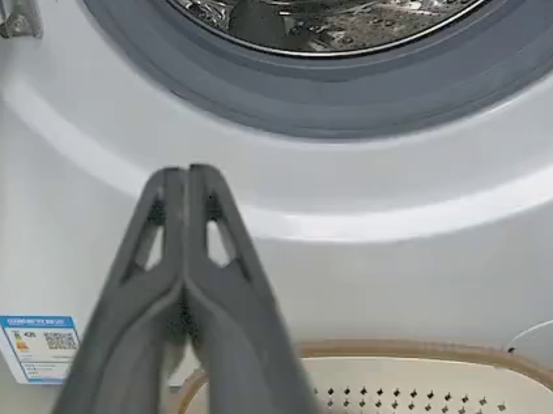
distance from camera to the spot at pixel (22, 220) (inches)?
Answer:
Around 19.6 inches.
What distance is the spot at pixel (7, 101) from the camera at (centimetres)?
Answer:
About 43.1 centimetres.
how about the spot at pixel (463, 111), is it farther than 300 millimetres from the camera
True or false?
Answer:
True.
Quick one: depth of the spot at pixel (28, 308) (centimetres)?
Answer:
About 57.0 centimetres.
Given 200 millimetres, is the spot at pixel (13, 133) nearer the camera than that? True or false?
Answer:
False.
